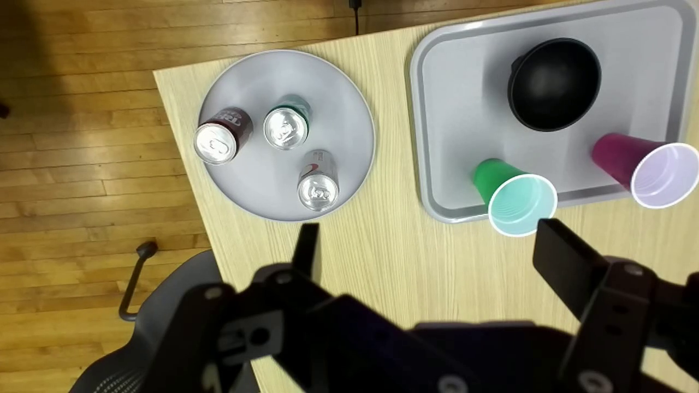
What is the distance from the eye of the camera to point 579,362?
73 millimetres

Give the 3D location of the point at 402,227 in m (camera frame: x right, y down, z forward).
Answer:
(0.084, 0.061, 0.676)

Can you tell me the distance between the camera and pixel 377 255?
69.5 centimetres

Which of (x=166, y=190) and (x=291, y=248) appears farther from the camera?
(x=166, y=190)

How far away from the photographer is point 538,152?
0.63 m

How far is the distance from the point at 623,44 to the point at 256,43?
983 mm

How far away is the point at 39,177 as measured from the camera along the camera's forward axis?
135.9cm

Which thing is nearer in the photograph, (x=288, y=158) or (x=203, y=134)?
(x=203, y=134)

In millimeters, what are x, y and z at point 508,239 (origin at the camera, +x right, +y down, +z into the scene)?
(269, 84, 693)

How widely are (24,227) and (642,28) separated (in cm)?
184.2

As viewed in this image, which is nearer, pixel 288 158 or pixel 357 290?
pixel 288 158

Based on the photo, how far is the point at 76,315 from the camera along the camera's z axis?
1585 millimetres

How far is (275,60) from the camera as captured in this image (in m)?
0.56

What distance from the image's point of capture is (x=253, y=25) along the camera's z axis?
47.69 inches

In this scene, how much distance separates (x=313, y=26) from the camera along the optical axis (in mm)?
1221

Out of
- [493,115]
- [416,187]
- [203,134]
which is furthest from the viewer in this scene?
[416,187]

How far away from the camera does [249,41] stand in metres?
1.23

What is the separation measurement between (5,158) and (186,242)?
635mm

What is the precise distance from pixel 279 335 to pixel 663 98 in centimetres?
72.2

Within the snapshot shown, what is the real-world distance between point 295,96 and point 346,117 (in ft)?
0.26

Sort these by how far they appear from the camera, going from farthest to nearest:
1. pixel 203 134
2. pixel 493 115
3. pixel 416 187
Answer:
pixel 416 187 → pixel 493 115 → pixel 203 134

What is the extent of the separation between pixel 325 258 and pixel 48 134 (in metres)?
1.17

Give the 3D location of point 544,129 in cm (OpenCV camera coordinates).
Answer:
(26.4, -8.6, 55.2)
